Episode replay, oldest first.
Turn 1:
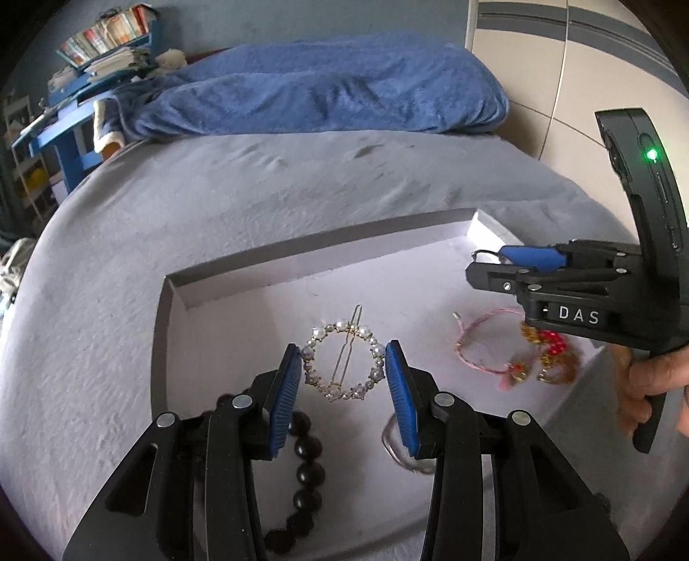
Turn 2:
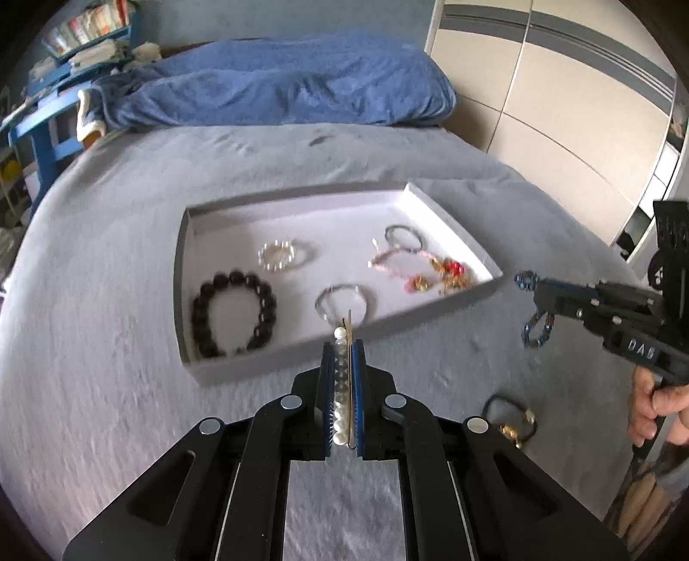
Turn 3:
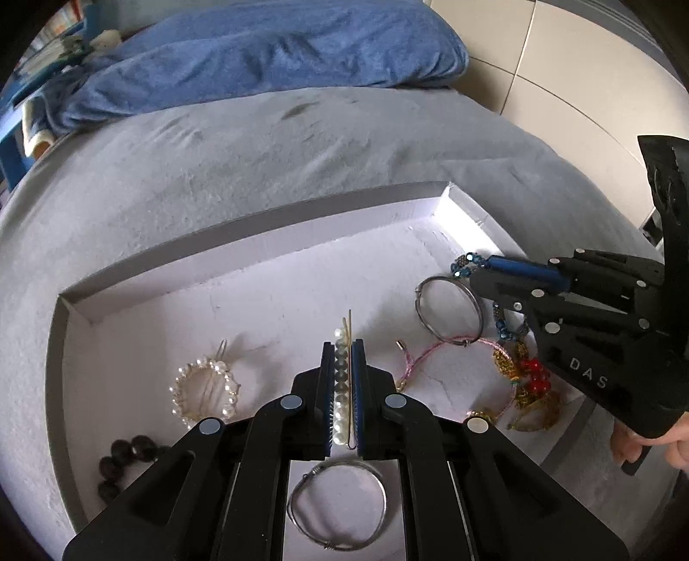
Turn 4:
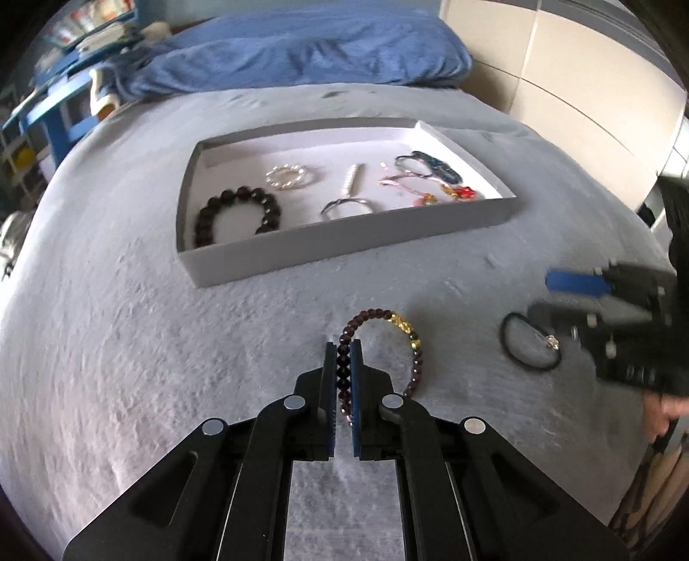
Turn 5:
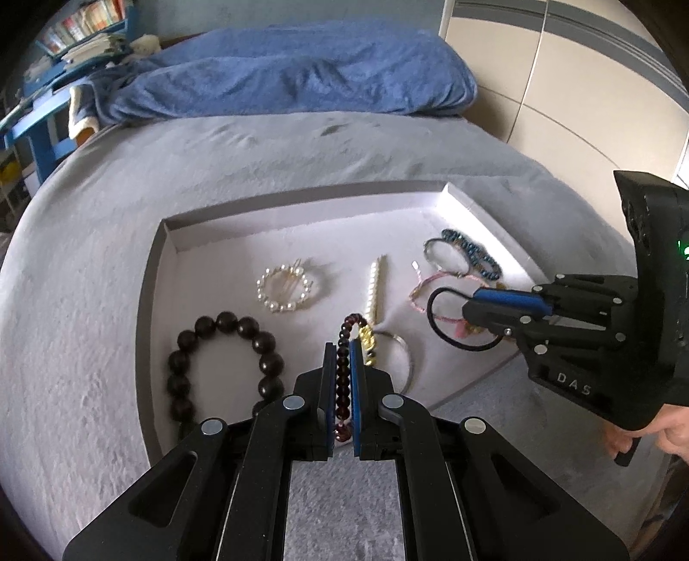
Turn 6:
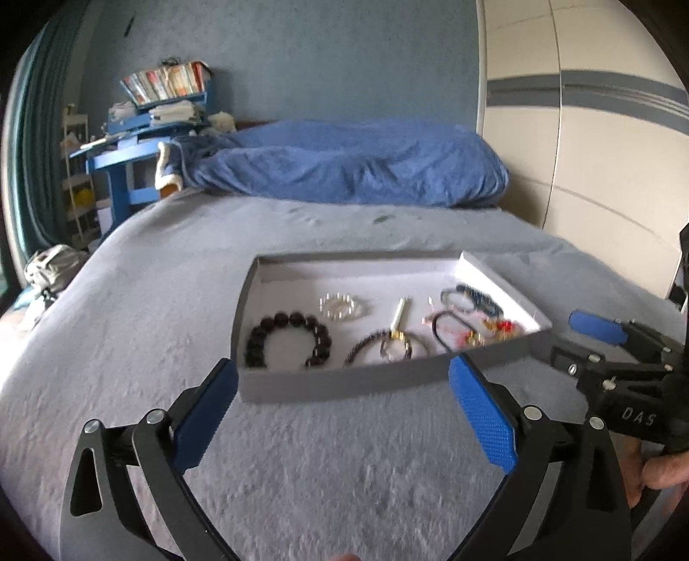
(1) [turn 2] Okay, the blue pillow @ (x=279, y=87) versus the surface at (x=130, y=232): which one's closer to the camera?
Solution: The surface at (x=130, y=232)
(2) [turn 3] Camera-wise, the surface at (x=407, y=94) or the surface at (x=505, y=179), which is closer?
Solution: The surface at (x=505, y=179)
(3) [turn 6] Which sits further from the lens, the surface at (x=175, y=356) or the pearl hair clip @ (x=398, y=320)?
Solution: The pearl hair clip @ (x=398, y=320)
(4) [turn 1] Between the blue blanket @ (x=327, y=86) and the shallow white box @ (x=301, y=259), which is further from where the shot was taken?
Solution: The blue blanket
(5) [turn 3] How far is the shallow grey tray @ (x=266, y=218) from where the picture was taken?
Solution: 5.6 inches
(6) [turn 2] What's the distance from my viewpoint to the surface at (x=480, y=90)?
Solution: 43.7 inches
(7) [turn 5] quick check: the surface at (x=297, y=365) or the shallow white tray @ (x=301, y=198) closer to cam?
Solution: The surface at (x=297, y=365)
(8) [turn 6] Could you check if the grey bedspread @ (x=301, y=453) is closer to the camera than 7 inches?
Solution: Yes
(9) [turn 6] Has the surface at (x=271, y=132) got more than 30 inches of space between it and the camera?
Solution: Yes
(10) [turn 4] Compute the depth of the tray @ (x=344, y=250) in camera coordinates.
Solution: 7.3 inches
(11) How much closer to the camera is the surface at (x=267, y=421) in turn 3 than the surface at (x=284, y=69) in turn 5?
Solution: 19.8 inches
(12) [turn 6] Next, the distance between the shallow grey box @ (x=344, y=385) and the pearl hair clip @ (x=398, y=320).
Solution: 4.5 inches
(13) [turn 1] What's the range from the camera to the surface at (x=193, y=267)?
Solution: 6.7 inches
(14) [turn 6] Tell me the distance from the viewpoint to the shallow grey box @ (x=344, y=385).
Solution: 6.6 inches
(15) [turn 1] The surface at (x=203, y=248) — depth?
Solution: 9.4 inches
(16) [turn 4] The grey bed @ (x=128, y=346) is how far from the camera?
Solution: 5.2 inches
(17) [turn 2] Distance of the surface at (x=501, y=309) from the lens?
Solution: 10.1 inches
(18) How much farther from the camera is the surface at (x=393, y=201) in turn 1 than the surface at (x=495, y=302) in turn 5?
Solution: 6.4 inches
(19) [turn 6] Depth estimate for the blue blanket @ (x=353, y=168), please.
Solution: 34.7 inches
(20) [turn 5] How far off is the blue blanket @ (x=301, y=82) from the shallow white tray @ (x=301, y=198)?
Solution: 25.8 inches
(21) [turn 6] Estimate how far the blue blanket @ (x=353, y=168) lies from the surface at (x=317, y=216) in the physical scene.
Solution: 14.7 inches
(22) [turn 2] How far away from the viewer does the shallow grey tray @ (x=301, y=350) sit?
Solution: 6.5 inches
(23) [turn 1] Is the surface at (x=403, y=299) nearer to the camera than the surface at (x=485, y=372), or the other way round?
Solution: The surface at (x=485, y=372)
